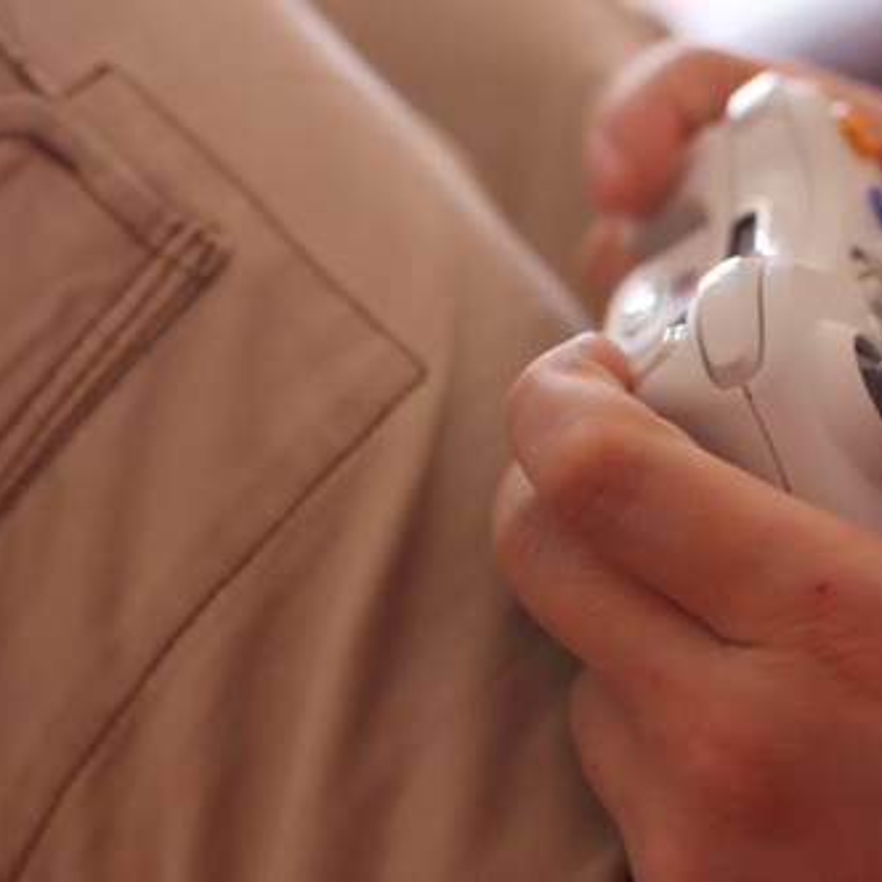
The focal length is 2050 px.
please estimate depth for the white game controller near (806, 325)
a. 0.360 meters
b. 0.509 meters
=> a.
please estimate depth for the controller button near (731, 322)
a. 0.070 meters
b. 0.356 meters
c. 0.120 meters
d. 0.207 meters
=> b.
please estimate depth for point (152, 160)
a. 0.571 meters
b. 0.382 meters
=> b.
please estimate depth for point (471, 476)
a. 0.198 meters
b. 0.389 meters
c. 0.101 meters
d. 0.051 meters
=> b.
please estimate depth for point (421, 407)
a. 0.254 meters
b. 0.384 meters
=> b.
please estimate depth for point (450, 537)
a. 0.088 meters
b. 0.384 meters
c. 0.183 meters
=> b.
